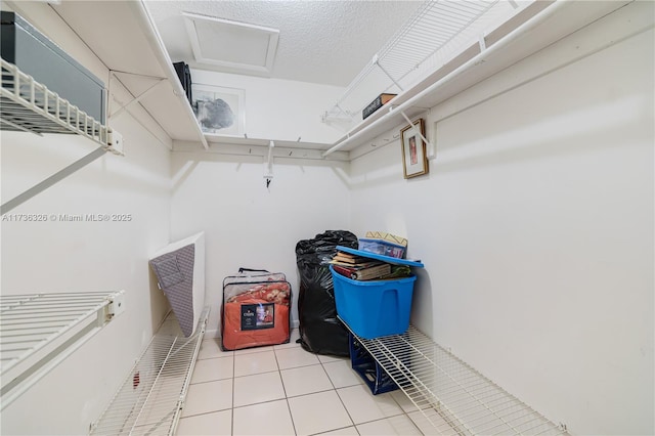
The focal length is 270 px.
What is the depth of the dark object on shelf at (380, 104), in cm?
183.6
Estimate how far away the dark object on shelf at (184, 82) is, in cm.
181.8
